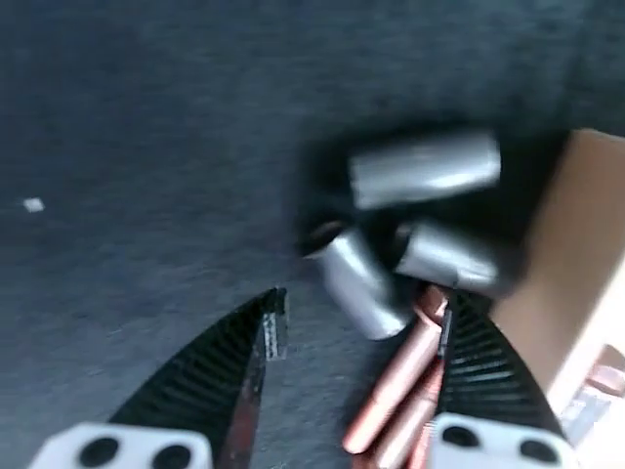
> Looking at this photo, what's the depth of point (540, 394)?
About 3.4 inches
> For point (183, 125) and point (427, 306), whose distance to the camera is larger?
Point (427, 306)
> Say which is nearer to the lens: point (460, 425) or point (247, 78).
Point (460, 425)
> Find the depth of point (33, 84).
About 4.6 inches
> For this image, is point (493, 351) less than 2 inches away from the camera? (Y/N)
N
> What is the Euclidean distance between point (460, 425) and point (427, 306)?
About 2.7 inches
